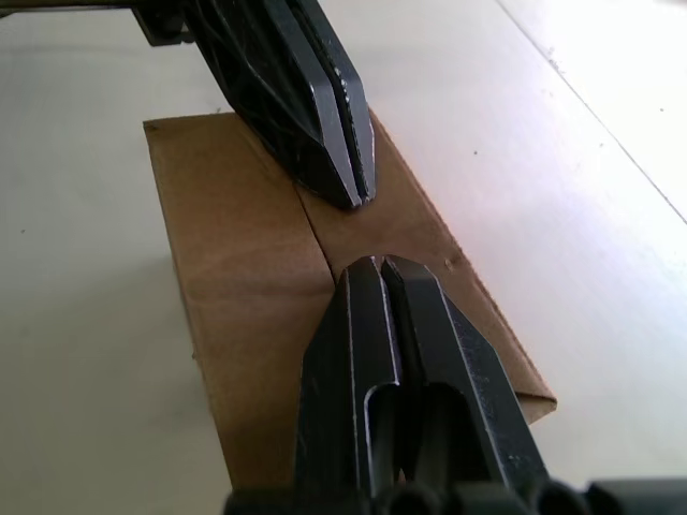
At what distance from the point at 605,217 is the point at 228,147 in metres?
0.183

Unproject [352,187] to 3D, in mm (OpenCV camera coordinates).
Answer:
(2, -18, 105)

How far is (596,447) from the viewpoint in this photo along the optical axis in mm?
138

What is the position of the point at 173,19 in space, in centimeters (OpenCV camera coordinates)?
(-4.8, -6.8, 11.8)

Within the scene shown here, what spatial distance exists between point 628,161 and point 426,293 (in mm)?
212

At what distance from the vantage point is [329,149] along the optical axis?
3.89 inches

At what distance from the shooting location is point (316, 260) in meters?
0.104

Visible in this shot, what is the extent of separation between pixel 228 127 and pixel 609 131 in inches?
9.00

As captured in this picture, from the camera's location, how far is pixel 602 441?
0.459ft

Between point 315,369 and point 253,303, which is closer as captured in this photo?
point 315,369

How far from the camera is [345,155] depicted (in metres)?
0.102

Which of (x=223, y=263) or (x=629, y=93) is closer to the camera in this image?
(x=223, y=263)

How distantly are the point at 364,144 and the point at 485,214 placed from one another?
0.344ft

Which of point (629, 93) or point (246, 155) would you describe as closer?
point (246, 155)

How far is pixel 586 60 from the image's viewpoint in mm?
279

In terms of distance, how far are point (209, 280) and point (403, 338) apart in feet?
0.161

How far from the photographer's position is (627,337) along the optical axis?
0.165 meters

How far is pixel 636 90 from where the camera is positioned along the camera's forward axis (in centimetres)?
26.9

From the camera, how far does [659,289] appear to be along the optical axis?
0.181m

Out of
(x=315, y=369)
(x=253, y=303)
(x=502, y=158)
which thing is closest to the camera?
(x=315, y=369)

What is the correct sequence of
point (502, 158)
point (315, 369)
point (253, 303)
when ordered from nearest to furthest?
point (315, 369)
point (253, 303)
point (502, 158)

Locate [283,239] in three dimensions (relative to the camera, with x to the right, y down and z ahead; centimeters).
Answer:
(-1.5, -0.5, 10.6)
